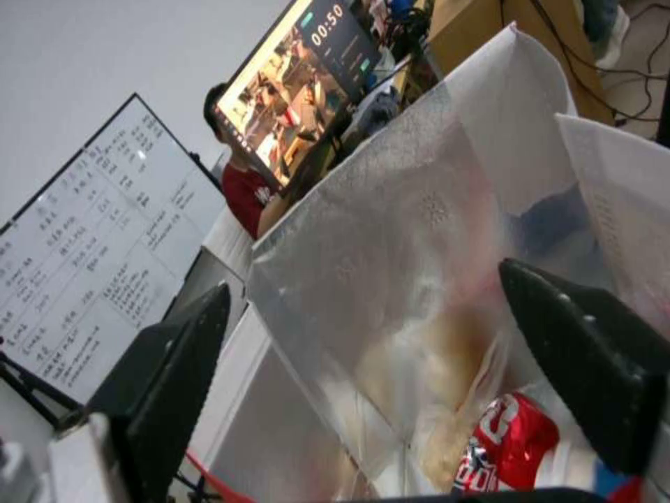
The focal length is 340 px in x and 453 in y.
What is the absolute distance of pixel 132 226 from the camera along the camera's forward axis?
80.91 inches

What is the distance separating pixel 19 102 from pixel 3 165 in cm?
27.4

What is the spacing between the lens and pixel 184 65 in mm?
2356

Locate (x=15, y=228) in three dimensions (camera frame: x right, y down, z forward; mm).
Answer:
(-1632, -111, 1709)

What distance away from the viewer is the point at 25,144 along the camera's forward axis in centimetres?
177.1

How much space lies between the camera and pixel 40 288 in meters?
1.737

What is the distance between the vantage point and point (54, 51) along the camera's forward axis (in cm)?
189.3

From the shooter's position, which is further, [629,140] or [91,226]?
[91,226]

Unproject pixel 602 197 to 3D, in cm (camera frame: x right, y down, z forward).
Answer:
(16.1, -2.7, 20.0)

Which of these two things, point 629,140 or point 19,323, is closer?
point 629,140

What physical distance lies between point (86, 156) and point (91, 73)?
0.388 metres

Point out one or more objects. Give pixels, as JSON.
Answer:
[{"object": "can", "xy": [506, 441]}]

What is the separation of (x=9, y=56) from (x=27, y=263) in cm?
83.8

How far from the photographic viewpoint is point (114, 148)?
2035 mm

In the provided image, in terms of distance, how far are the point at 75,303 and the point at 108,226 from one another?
36.7 centimetres

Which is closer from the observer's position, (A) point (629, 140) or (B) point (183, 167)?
(A) point (629, 140)

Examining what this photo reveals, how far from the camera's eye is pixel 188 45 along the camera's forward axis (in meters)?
2.385

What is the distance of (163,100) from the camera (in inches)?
88.46
